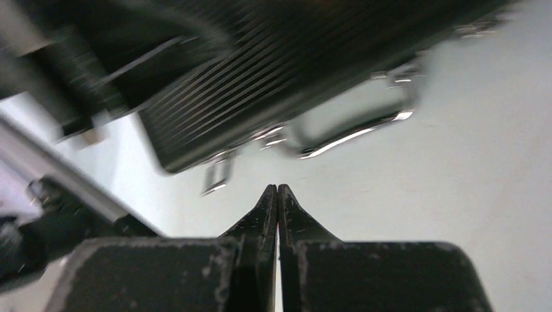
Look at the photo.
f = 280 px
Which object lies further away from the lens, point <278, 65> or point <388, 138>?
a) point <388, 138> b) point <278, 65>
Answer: a
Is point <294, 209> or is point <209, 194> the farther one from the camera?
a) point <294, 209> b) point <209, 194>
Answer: b
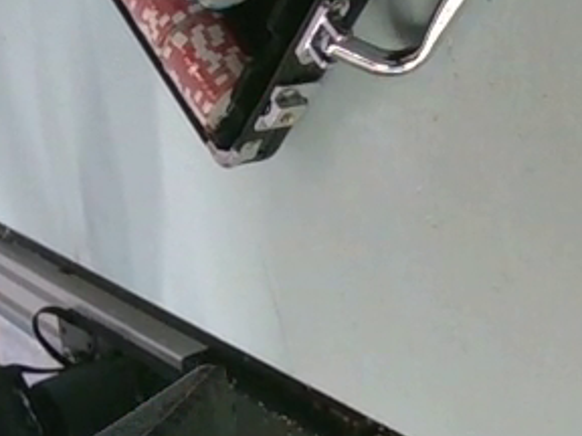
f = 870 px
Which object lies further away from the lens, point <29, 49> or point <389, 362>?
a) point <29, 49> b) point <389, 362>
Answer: a
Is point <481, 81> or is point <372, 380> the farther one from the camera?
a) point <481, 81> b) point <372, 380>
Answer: b
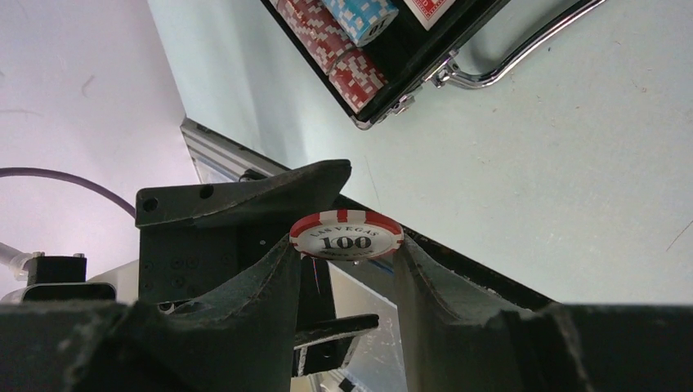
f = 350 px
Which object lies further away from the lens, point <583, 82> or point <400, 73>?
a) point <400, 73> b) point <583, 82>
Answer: a
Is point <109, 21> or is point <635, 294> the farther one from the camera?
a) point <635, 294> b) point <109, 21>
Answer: b
